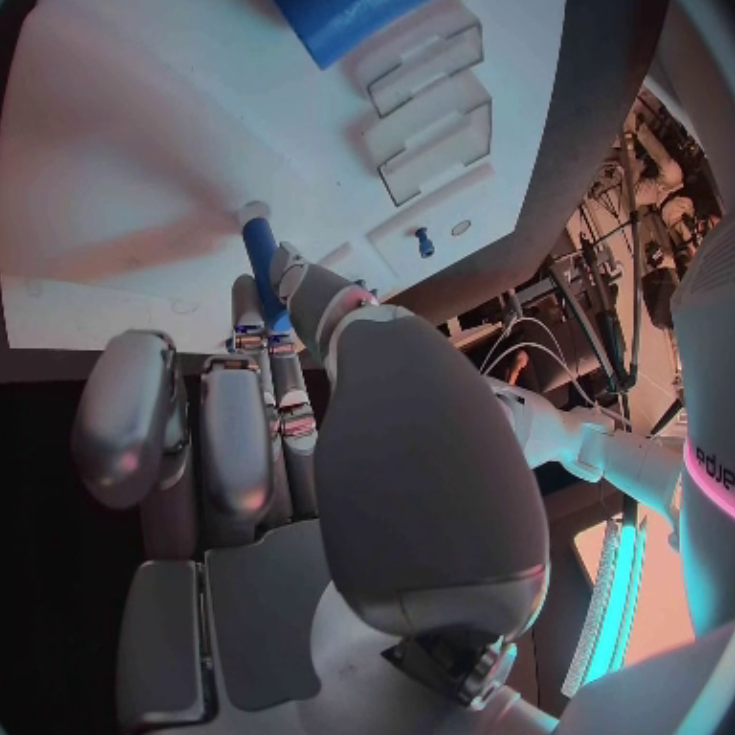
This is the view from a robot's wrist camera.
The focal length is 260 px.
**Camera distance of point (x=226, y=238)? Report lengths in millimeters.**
142 millimeters

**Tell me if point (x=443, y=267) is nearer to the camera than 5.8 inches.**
no

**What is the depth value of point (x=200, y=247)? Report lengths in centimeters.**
13.7 centimeters

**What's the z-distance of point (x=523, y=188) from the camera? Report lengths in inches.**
8.3 inches

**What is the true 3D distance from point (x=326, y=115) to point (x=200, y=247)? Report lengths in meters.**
0.103 meters

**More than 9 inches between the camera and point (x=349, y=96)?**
no

